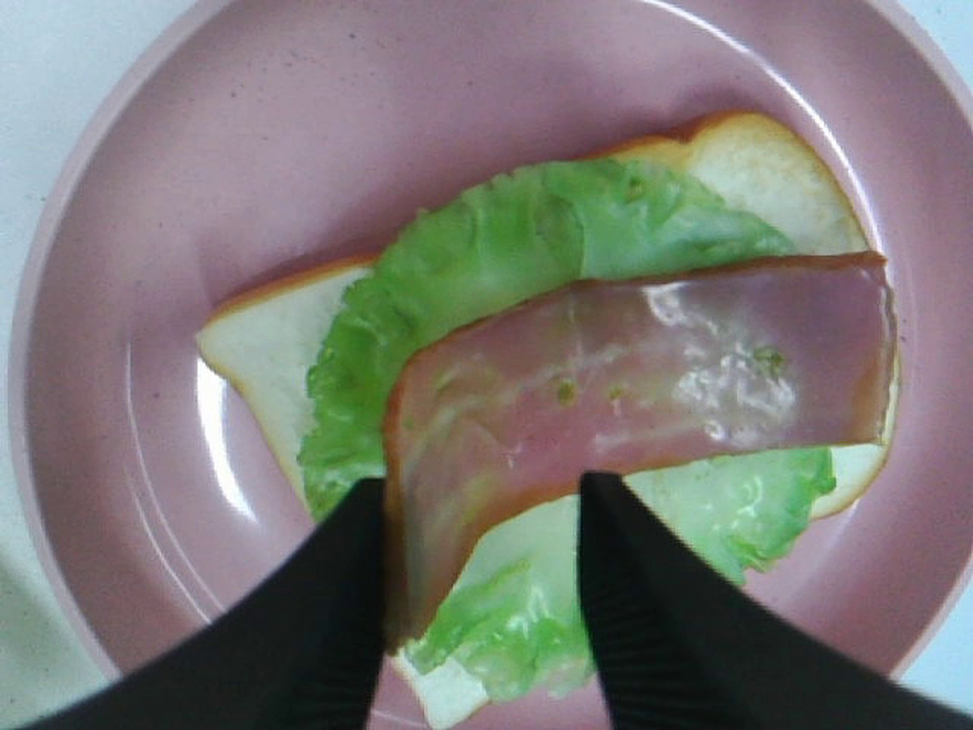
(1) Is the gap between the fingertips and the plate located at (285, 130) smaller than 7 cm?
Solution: no
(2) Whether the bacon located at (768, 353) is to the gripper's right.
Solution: yes
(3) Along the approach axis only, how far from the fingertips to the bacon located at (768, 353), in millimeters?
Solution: 37 mm
